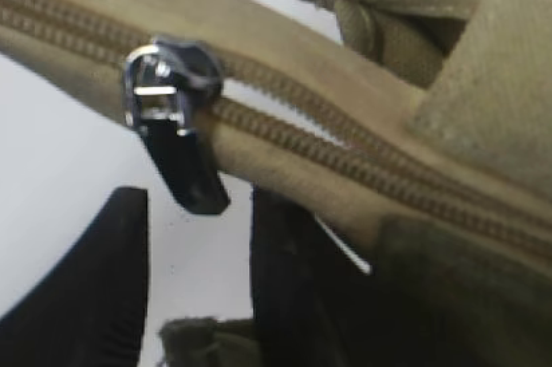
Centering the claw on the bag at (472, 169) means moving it thirty-six millimetres to the right and twenty-eight millimetres up.
